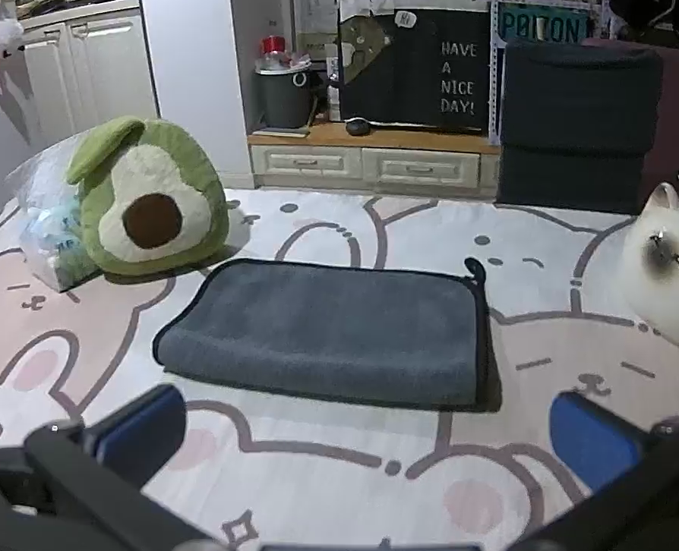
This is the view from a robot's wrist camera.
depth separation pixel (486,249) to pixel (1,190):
20 inches
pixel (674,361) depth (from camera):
18 inches
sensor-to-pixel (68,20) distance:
88 inches
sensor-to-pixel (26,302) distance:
24 inches
